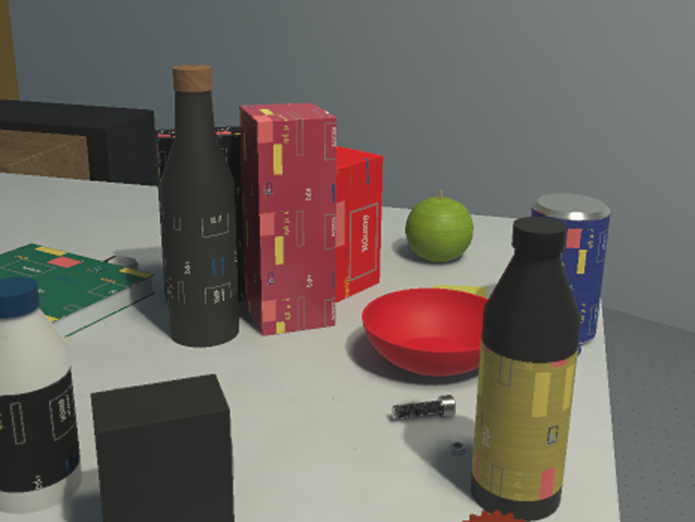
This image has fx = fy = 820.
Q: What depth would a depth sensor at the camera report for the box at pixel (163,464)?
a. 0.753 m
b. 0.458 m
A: b
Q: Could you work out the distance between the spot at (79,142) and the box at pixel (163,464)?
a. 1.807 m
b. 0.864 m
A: a
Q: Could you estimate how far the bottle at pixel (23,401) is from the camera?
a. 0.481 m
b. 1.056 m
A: a
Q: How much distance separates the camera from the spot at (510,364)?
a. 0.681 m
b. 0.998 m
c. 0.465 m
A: c
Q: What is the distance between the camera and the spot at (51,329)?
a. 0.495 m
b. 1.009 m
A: a
